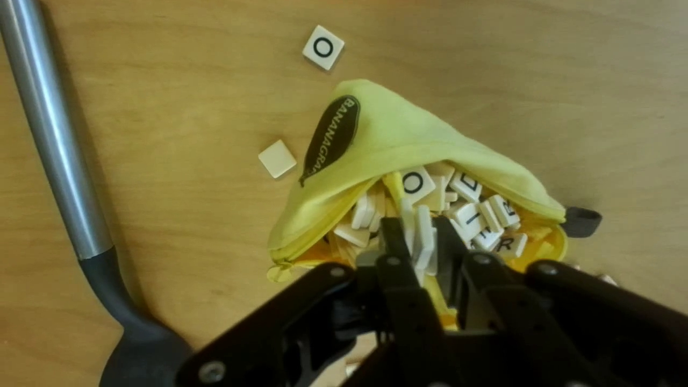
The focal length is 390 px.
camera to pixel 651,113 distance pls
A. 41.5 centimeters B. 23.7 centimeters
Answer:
B
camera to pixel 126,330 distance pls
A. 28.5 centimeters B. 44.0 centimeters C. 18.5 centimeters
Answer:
A
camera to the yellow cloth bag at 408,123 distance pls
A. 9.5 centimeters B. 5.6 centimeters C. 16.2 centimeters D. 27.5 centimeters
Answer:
C
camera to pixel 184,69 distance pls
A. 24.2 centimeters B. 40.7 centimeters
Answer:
A
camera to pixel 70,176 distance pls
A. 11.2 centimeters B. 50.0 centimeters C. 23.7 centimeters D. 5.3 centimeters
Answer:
C
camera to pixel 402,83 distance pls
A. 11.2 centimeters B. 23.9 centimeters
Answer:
B
